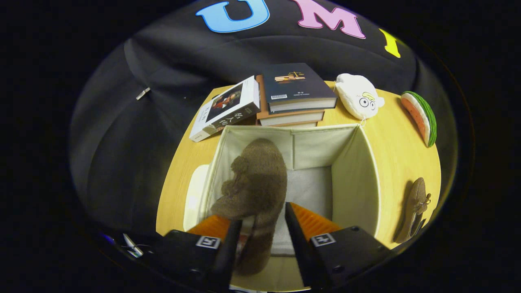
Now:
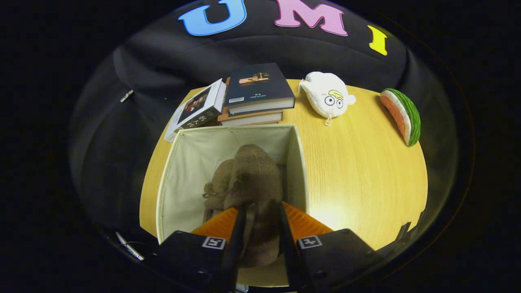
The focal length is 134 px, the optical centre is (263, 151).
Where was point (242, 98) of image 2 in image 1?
[285, 95]
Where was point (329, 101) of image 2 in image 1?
[364, 102]
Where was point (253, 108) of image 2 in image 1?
[296, 107]
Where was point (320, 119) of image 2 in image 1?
[354, 121]
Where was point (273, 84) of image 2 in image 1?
[311, 84]
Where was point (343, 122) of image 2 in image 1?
[374, 123]
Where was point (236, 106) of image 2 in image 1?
[279, 103]
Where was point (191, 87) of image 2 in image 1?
[213, 86]
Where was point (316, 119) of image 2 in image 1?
[350, 120]
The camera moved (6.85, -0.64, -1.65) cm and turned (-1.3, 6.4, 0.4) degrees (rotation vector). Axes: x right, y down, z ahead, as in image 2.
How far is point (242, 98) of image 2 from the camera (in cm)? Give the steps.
Same point in image 1: (285, 95)
Lens distortion: too large to triangulate
Depth by eye ≈ 29.9 cm
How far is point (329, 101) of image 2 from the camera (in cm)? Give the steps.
Same point in image 1: (364, 102)
Lens distortion: too large to triangulate
Depth by eye ≈ 32.8 cm
